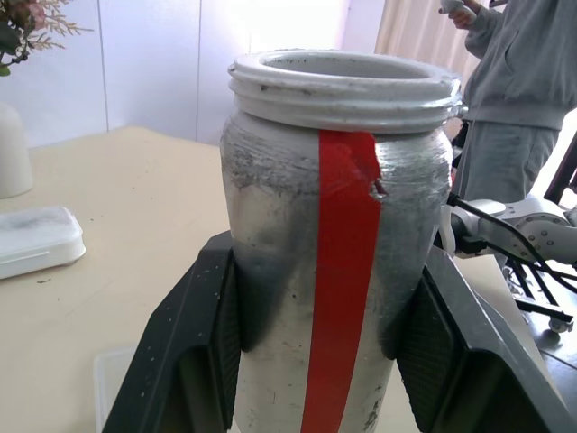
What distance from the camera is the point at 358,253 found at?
0.061 m

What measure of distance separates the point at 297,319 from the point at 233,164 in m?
0.032

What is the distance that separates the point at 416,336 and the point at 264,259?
3.4 centimetres

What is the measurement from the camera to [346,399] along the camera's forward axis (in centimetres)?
8.0

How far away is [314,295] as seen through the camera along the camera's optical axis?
0.212 ft

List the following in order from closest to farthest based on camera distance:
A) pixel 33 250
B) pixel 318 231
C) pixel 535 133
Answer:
1. pixel 318 231
2. pixel 33 250
3. pixel 535 133

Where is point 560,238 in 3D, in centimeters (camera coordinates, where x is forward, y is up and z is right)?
(35.4, -2.1, 27.6)

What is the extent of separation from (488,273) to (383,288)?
42.0 centimetres

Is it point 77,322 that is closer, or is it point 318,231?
point 318,231

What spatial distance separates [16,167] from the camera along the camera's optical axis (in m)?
0.485

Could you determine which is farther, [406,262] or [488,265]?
[488,265]

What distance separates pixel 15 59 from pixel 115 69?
0.324 meters

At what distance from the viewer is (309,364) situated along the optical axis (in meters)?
0.074

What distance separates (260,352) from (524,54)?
1.201 meters

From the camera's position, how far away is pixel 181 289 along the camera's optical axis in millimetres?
70

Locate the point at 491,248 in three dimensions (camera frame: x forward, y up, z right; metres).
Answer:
(0.370, -0.033, 0.214)

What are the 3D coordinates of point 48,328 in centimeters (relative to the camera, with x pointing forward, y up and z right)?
(27.7, -8.8, -18.9)

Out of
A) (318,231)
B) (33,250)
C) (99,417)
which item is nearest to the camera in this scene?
(318,231)

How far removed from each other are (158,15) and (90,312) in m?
0.788

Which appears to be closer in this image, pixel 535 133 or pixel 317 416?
pixel 317 416

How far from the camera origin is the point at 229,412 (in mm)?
70

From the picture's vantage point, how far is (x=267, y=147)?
0.197 ft

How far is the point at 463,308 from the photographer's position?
63 millimetres
